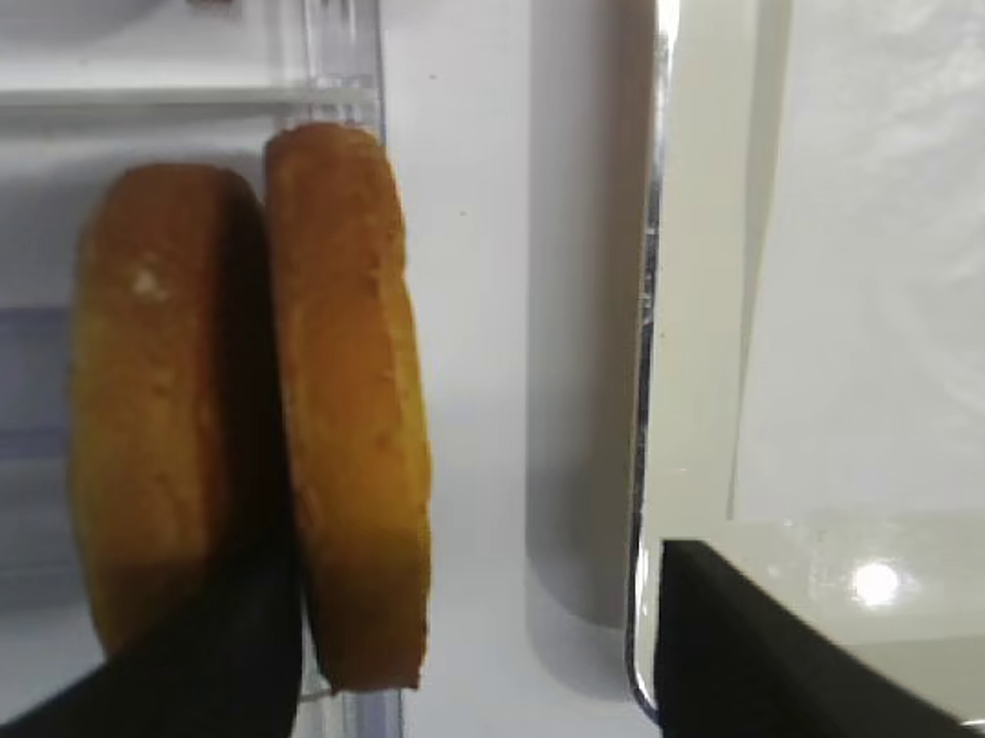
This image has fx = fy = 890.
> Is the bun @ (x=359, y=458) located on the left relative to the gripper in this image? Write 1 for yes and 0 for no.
1
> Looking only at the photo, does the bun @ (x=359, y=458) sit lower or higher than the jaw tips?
higher
